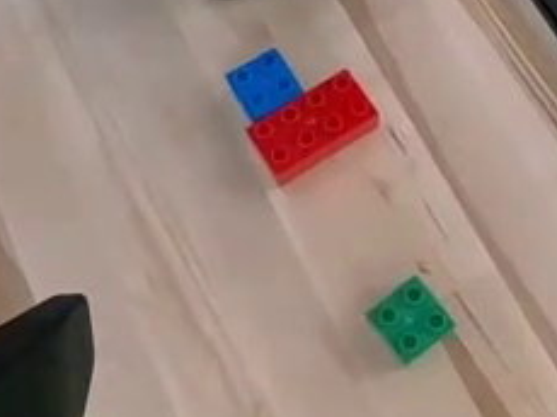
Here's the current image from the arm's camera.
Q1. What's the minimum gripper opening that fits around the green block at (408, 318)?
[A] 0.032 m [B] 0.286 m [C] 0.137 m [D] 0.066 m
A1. A

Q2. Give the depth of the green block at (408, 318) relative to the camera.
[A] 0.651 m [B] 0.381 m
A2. B

